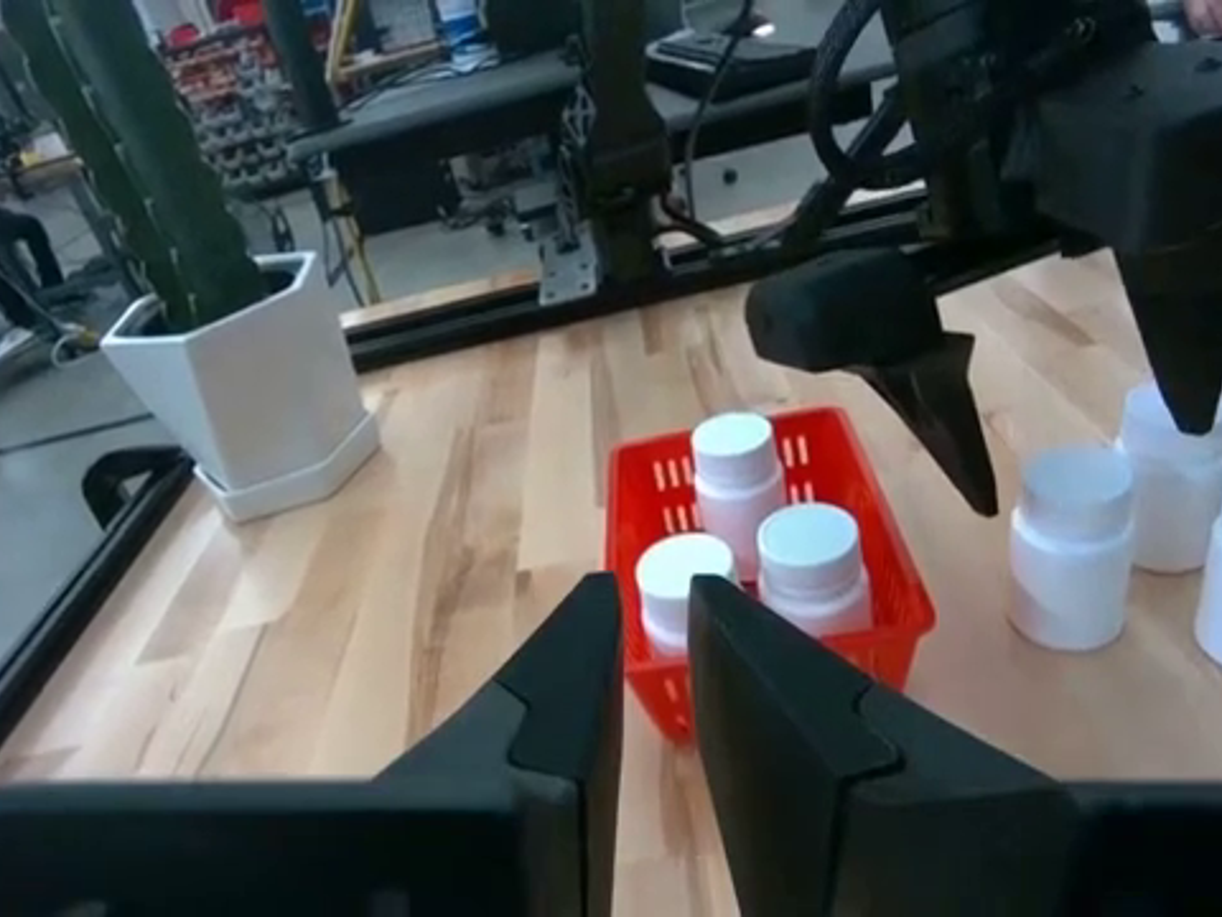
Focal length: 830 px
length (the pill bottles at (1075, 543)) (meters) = 0.079
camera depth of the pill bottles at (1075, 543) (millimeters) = 291
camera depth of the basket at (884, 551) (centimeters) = 30.9
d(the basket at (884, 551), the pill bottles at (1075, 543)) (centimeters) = 6.4
